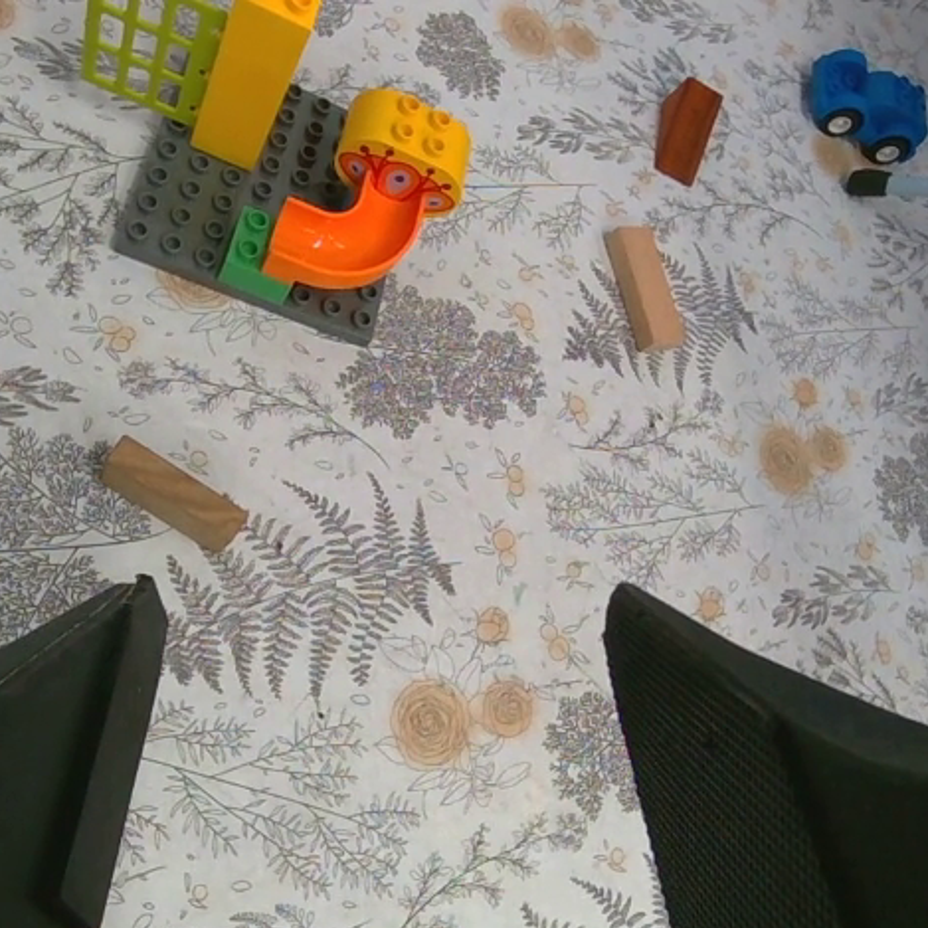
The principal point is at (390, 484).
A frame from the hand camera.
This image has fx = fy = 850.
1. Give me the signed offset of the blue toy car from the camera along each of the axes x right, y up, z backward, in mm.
[345, 276, -611]
